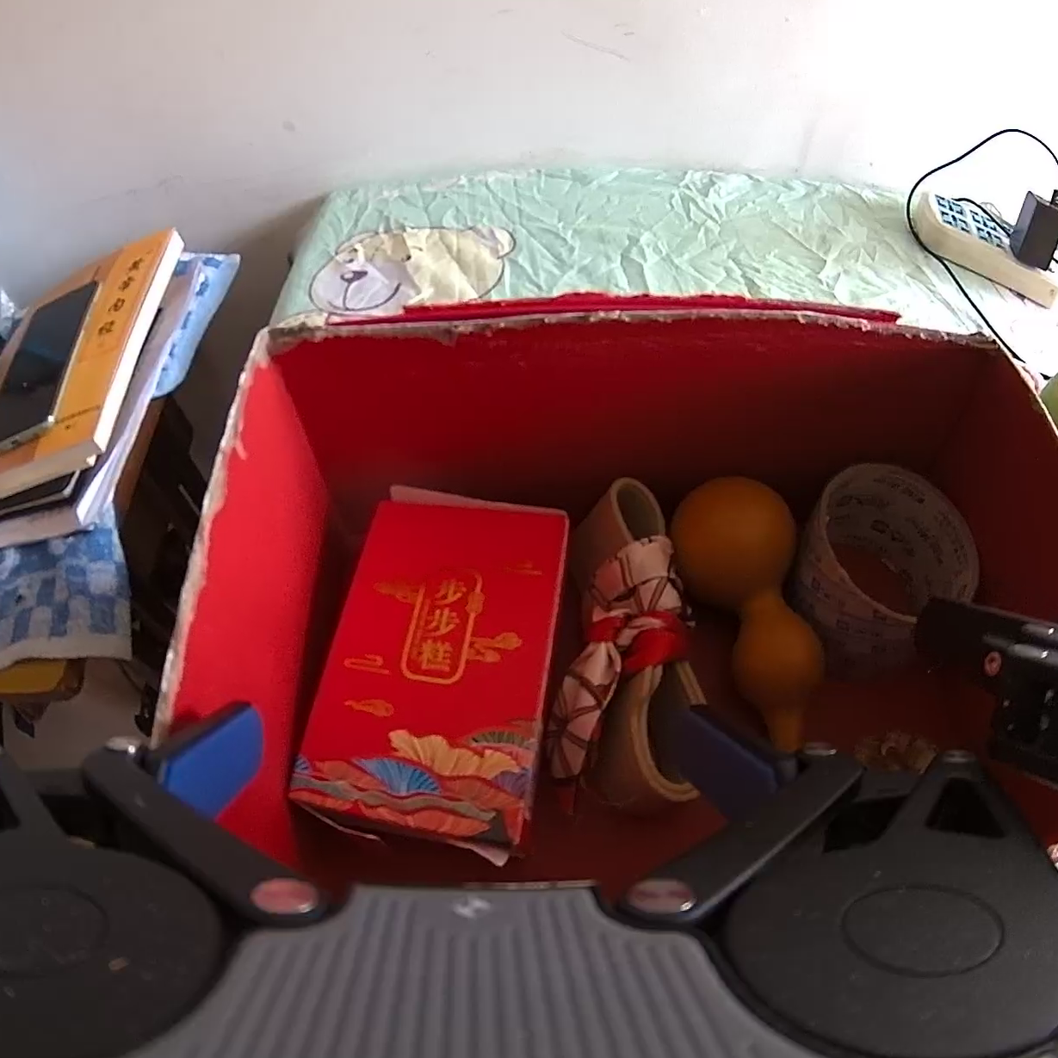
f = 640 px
Prompt: How much is the width of the red gift carton at (424, 725)?
Response: 8.0 centimetres

Prompt: Guess how far the red cardboard box at (540, 406) is from the lens.
Response: 23.2 centimetres

Prompt: Identify whichever of the phone at (27, 394) and the red gift carton at (424, 725) lies farther from the camera.
Response: the phone

